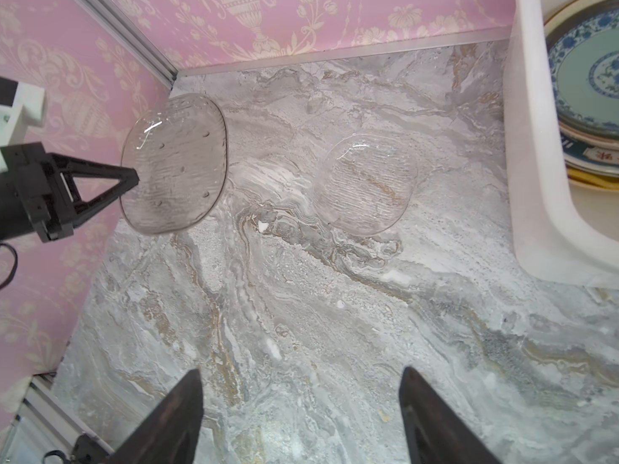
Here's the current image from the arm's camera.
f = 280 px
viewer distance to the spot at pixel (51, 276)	58.5 cm
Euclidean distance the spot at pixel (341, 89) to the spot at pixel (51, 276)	69.1 cm
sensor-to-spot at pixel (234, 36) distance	57.6 cm
